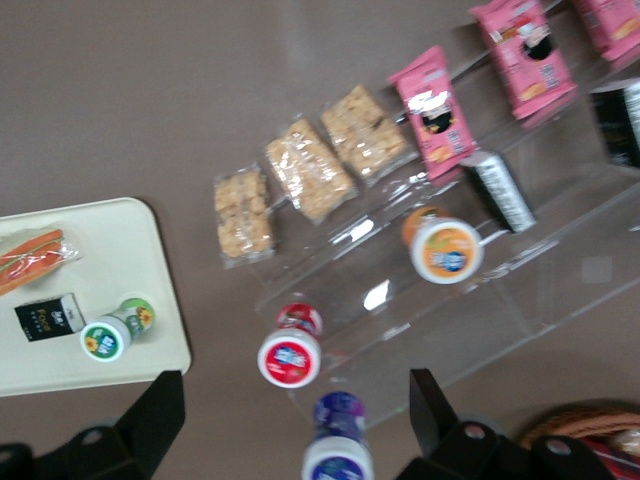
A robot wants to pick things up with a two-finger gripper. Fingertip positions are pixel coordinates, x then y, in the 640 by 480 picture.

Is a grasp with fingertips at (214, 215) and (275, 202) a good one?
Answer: Yes

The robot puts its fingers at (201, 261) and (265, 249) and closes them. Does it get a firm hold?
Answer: No

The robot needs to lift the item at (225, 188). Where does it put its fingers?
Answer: [[213, 221], [280, 209]]

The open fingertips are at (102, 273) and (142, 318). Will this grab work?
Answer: No

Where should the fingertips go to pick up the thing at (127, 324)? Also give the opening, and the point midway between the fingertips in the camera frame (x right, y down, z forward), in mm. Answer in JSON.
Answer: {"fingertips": [[96, 308], [136, 352]], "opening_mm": 75, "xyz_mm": [-267, 116, 492]}

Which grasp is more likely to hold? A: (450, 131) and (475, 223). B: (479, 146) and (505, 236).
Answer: B

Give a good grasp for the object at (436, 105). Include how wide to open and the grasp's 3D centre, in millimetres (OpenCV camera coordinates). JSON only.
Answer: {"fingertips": [[457, 188], [510, 157]], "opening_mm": 54, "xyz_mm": [147, -63, 355]}

